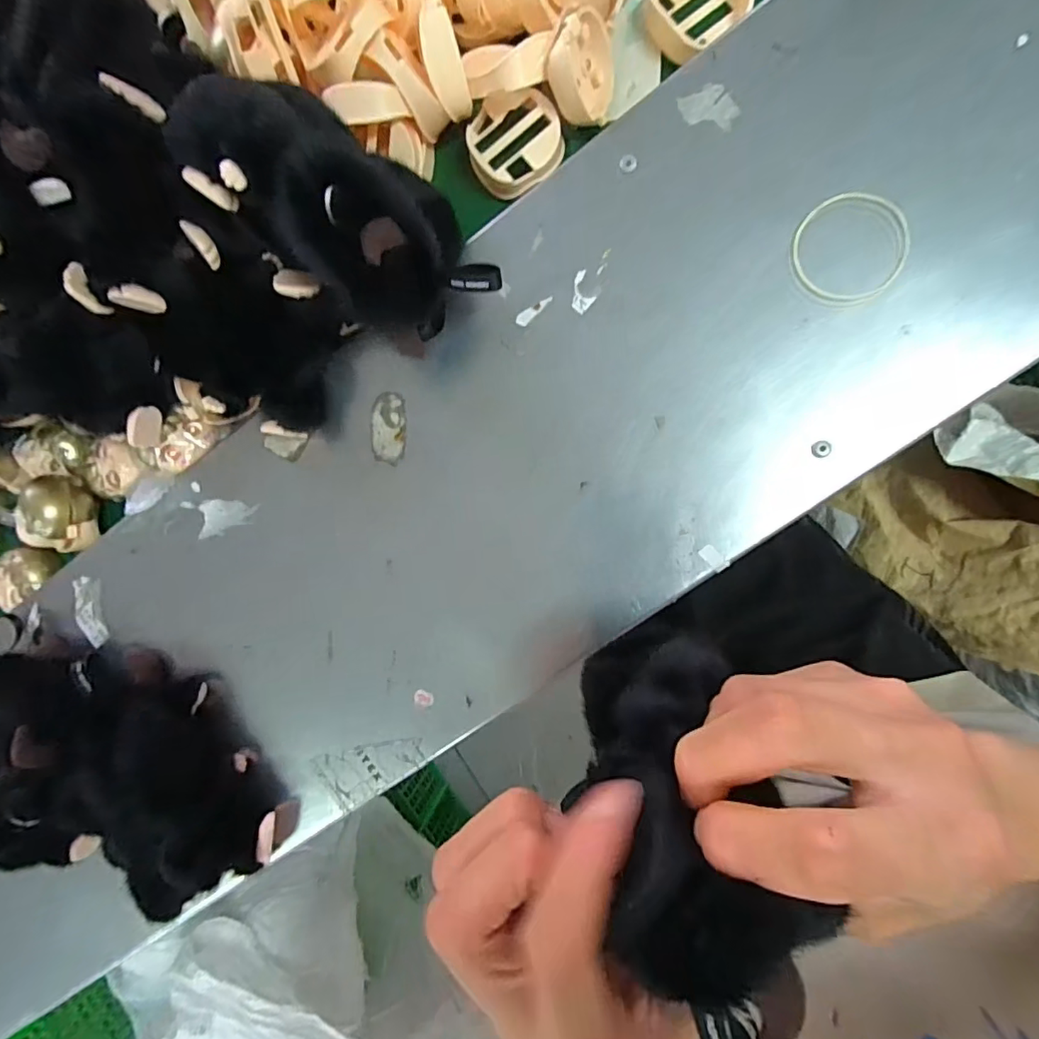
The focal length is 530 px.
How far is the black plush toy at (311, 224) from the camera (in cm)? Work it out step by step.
Edges: (175, 98), (445, 314)
Real size ≈ 17.3 cm
Apparent size = √((445 - 175)² + (314 - 98)²) = 346 px
Distance from the camera = focal length × real size / apparent size = 530 × 17.3 / 346 = 26.5 cm
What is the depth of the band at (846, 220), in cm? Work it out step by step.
Edges: (789, 248), (910, 248)
Real size ≈ 6.3 cm
Apparent size = 910 - 789 = 121 px
Distance from the camera = focal length × real size / apparent size = 530 × 6.3 / 121 = 27.6 cm
